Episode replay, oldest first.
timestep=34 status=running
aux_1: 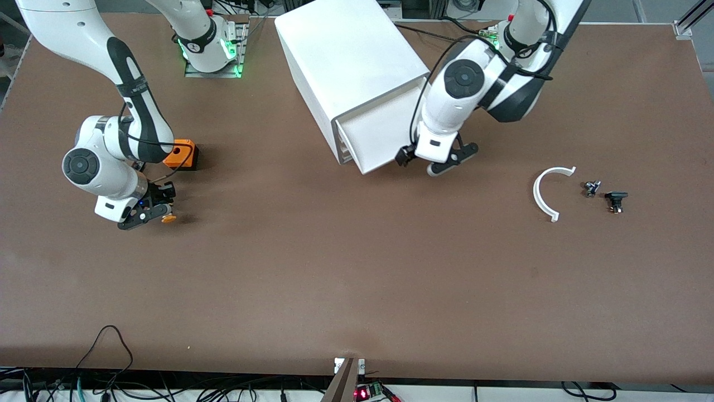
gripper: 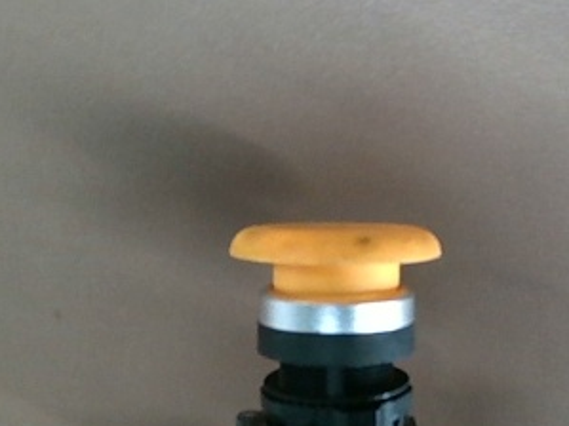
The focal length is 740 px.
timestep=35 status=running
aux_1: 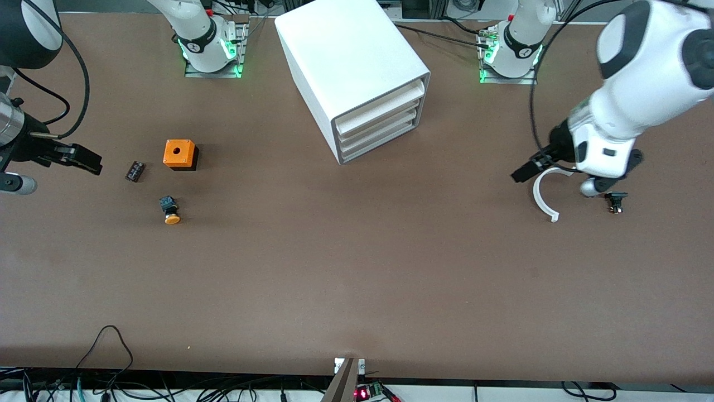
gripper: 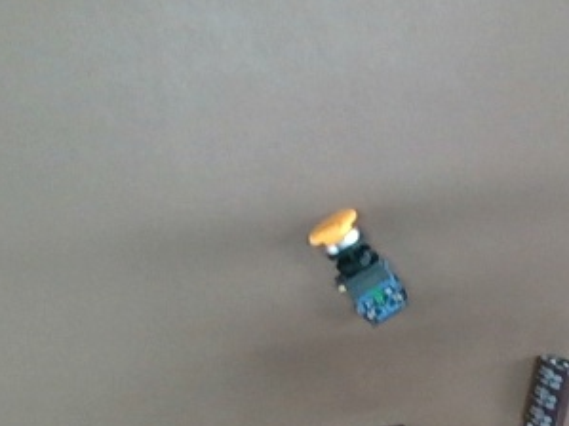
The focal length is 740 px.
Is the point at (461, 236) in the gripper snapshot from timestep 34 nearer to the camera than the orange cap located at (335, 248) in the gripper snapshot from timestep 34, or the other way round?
The orange cap located at (335, 248) in the gripper snapshot from timestep 34 is nearer the lens.
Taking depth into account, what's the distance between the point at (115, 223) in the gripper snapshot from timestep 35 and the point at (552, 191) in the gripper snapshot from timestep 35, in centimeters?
Close to 32.0 centimeters.
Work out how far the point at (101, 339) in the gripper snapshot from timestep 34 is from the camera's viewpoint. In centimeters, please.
Close to 18.8 centimeters.
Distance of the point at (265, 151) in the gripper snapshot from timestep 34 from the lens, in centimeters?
17.2 centimeters or so.
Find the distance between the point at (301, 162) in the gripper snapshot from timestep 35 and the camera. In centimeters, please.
Close to 53.6 centimeters.
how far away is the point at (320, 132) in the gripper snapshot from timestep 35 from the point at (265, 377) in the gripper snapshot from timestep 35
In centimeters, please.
roughly 18.9 centimeters
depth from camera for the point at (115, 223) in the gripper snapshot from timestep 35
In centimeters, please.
Roughly 54.8 centimeters from the viewpoint.
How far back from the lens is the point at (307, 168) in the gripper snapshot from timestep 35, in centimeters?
The depth is 53.6 centimeters.
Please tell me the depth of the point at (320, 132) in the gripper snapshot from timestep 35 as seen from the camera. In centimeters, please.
It's about 53.2 centimeters away.
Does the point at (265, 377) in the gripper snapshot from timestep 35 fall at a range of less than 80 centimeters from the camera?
yes
